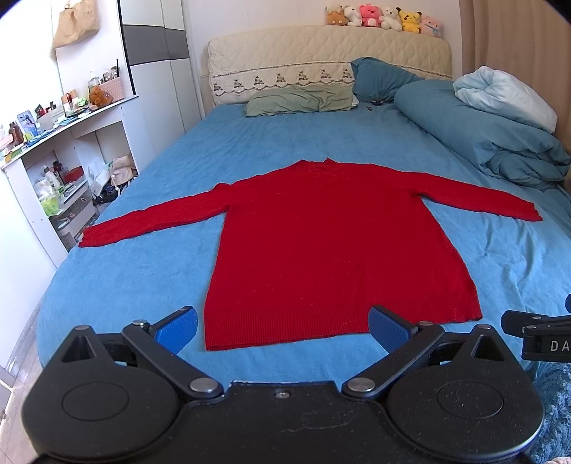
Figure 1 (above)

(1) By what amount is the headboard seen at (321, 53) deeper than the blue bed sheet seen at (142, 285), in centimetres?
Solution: 99.7 cm
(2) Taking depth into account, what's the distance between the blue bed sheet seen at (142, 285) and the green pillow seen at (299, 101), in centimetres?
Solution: 129.6 cm
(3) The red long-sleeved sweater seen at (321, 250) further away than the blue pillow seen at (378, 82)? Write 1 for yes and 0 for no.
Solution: 0
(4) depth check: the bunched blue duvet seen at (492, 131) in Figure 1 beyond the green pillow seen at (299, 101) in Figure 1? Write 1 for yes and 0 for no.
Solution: 0
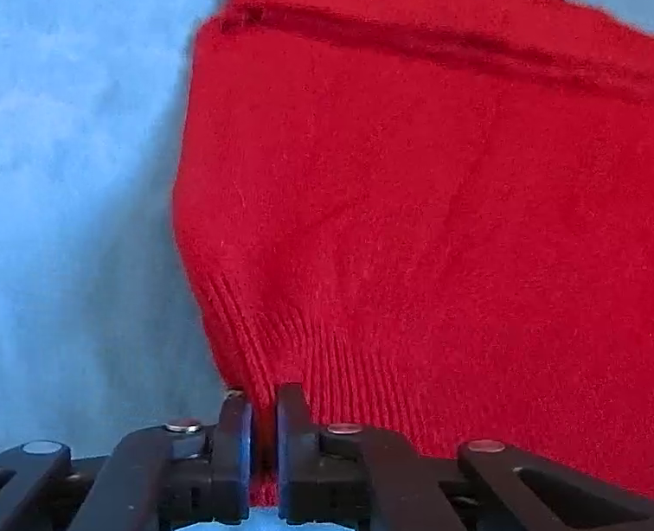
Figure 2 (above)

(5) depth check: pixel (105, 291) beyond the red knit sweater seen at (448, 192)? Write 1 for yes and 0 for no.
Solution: 0
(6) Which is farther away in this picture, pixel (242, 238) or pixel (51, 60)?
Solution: pixel (51, 60)
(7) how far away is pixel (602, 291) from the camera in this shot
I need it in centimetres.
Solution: 27.0 cm
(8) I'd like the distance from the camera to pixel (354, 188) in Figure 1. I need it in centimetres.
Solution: 61.0 cm
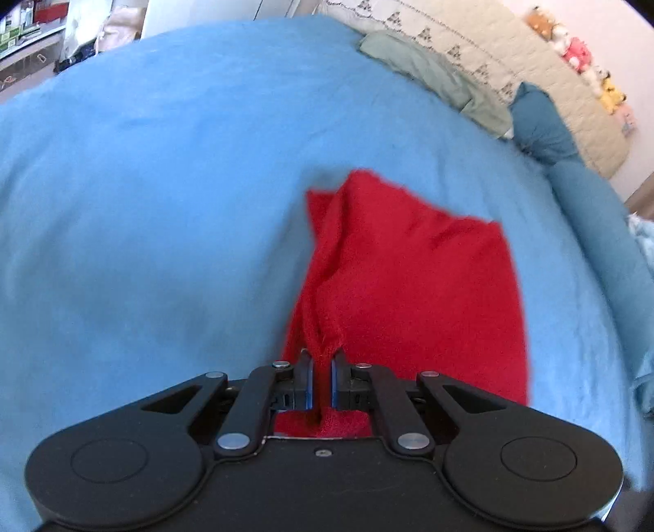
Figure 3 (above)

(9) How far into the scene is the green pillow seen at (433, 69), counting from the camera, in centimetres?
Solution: 81.5 cm
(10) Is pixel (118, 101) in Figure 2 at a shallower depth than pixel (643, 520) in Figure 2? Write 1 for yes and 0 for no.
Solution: 0
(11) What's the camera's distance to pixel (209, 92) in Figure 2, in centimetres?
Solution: 31.5 cm
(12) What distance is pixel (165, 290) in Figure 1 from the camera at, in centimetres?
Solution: 41.8 cm
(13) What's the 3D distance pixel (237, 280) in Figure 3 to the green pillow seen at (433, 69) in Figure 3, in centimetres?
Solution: 105.8 cm
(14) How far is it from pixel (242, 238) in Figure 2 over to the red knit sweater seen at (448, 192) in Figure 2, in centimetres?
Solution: 10.9 cm
